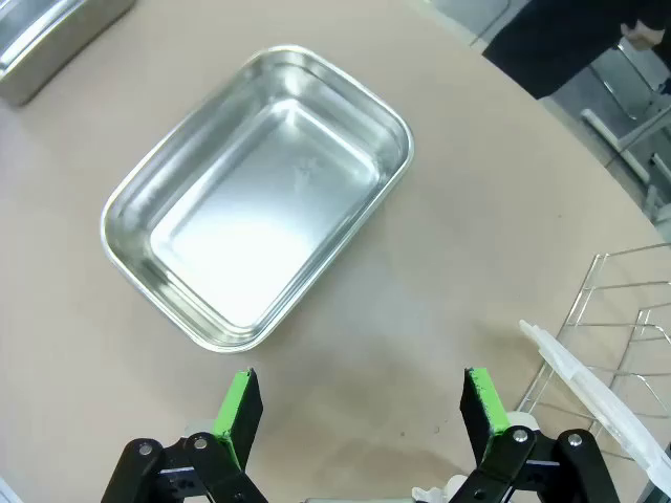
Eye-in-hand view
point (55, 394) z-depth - 22.6 cm
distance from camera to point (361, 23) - 30.7 cm
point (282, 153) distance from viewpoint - 27.6 cm
